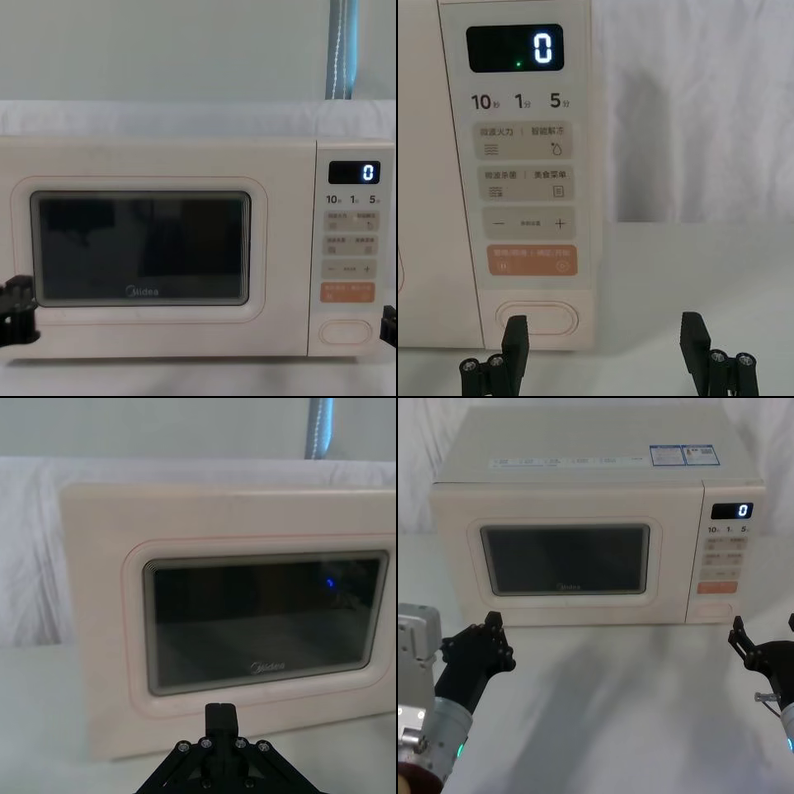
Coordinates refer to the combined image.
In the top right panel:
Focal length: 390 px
I'm curious how long the orange key at (x=531, y=258) is.
0.059 m
Give the depth of the button at (x=535, y=317) relative to the camera.
0.271 m
what is distance of the orange key at (x=531, y=258) to the camera
0.254 m
